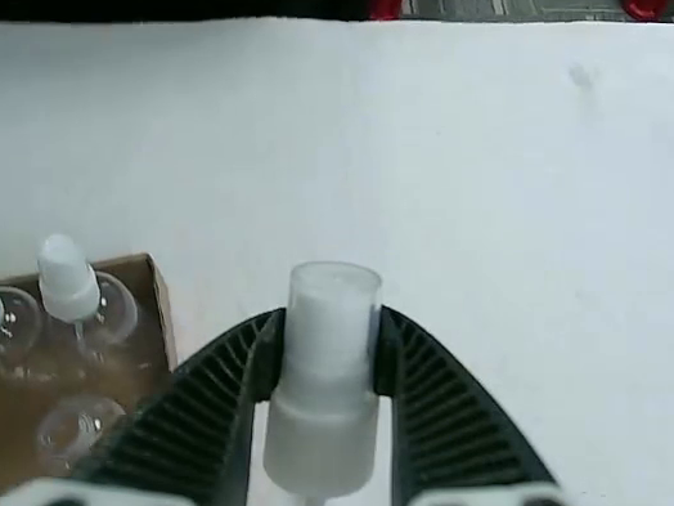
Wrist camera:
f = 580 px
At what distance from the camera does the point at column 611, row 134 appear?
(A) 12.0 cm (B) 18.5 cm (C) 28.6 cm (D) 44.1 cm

(D)

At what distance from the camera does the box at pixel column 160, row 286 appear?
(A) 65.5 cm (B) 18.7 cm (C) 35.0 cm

(C)

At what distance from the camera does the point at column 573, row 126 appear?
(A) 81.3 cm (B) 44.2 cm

(B)

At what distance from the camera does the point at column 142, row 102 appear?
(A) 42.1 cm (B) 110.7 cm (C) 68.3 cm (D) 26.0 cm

(A)

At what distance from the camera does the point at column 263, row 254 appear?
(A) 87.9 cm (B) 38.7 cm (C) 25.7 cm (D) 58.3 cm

(B)

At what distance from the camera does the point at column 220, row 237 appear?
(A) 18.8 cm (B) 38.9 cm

(B)

